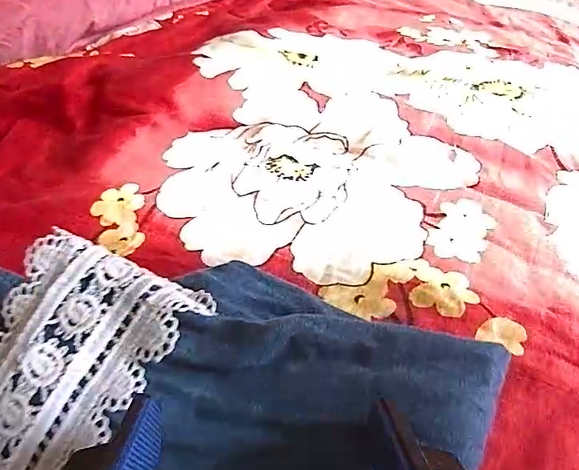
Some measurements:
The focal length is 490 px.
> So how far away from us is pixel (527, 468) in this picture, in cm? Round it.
approximately 14 centimeters
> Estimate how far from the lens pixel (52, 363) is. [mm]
approximately 141 millimeters
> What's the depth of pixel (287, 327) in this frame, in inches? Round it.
approximately 6 inches
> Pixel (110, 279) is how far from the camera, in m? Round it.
approximately 0.16 meters
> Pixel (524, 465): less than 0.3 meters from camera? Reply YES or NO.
YES
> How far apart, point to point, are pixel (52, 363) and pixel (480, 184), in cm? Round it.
approximately 22 centimeters
